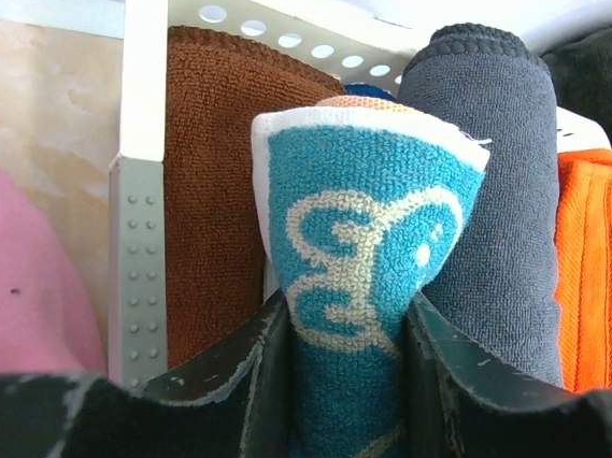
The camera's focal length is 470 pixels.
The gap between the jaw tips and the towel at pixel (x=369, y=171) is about 5.3 cm.
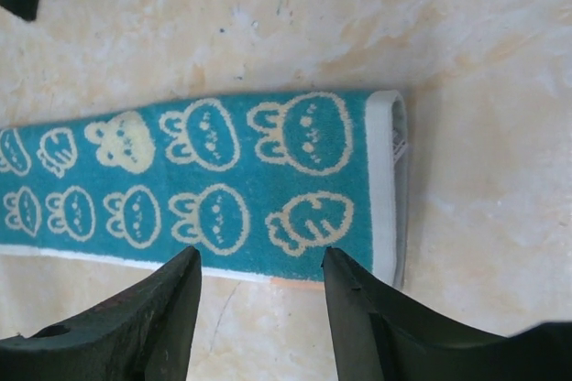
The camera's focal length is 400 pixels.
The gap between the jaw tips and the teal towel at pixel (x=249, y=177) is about 12.1 cm.
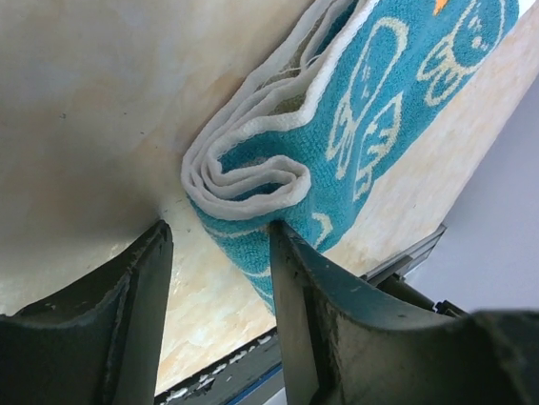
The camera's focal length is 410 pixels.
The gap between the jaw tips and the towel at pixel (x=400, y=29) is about 10.6 cm.
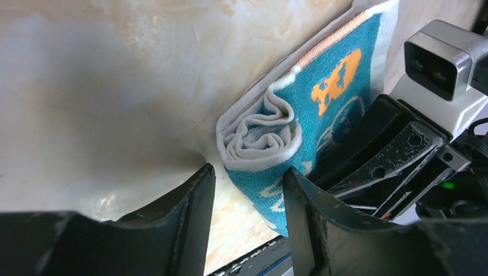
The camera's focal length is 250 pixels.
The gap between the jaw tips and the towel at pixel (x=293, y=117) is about 4.1 cm.
